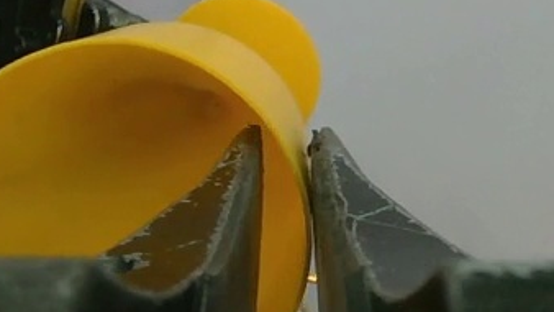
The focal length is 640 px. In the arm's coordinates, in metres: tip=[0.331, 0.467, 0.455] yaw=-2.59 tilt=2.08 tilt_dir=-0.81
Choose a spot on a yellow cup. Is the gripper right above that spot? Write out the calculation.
Yellow cup: at (81, 142)
Where the gripper would land: (285, 143)
Offset right in the image ≈ -0.047 m
Offset up in the image ≈ 0.021 m
Image right, in the arm's axes = (cos(yaw), sin(yaw)) = (cos(-2.59), sin(-2.59)) = (-0.852, -0.524)
Image up, in the arm's axes = (-sin(yaw), cos(yaw)) = (0.524, -0.852)
Move = offset right · image right + offset up · image up = -0.047 · (-0.852, -0.524) + 0.021 · (0.524, -0.852) = (0.051, 0.007) m
Goal = tip + move = (0.331, 0.467) + (0.051, 0.007) = (0.382, 0.474) m
Length of the move = √(0.051² + 0.007²) = 0.051 m
Lined up (within 0.02 m)? 0.051 ≥ 0.02, so no
